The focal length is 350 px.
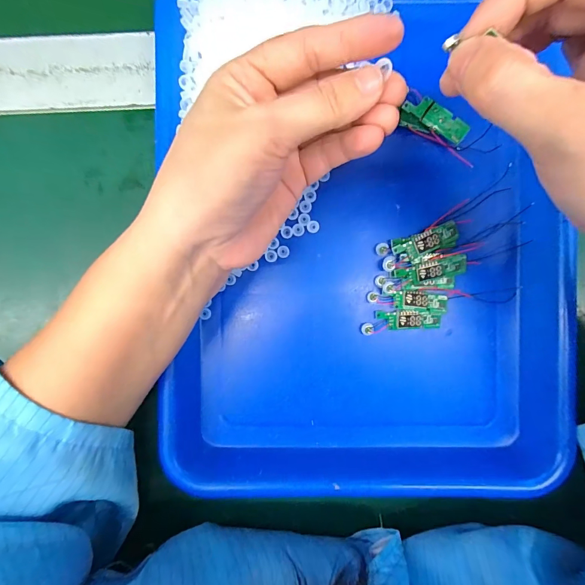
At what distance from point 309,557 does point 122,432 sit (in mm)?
124

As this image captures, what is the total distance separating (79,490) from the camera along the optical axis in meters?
0.174

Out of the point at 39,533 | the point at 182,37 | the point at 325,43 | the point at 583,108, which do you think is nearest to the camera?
the point at 583,108

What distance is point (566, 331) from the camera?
0.206 m

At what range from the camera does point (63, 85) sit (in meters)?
0.234

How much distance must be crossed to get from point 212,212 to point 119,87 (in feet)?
0.553

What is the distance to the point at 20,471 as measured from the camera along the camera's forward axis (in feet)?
0.509

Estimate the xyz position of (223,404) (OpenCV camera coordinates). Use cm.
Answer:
(-4.7, 7.6, 23.3)

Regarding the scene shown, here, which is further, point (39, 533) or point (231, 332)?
point (231, 332)

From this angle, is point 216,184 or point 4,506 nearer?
point 216,184

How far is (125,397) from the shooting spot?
17.7cm

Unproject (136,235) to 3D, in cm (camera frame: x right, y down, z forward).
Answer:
(-6.6, -2.4, 14.5)

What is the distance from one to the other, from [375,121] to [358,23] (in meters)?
0.036

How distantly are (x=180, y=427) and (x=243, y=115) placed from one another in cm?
17.9

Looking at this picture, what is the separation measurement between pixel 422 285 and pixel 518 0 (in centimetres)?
14.4

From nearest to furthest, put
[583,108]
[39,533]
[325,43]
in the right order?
[583,108] → [325,43] → [39,533]

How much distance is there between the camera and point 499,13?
118 mm

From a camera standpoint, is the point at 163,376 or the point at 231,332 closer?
the point at 163,376

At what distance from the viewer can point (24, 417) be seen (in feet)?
0.506

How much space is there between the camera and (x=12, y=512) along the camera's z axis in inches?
6.34

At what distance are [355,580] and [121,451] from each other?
14.0 centimetres

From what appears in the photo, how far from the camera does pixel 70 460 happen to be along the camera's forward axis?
165 mm

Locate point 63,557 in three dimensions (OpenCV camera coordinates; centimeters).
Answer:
(-10.6, 12.3, 16.0)
